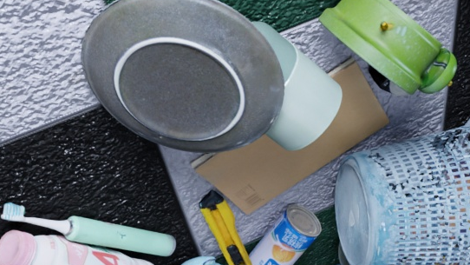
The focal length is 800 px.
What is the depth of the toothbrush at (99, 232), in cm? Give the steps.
Edge pixels: (1, 213), (174, 249)
Real size across the view ≈ 19.1 cm
Size in pixels = sqrt((174 - 1)^2 + (249 - 213)^2) = 177 px
Distance from the camera = focal length * real size / size in pixels = 800 * 19.1 / 177 = 86.3 cm
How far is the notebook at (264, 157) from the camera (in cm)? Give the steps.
Edge pixels: (214, 188), (371, 85)
Real size across the view ≈ 21.5 cm
Size in pixels = sqrt((371 - 214)^2 + (188 - 85)^2) = 188 px
Distance from the camera = focal length * real size / size in pixels = 800 * 21.5 / 188 = 91.5 cm
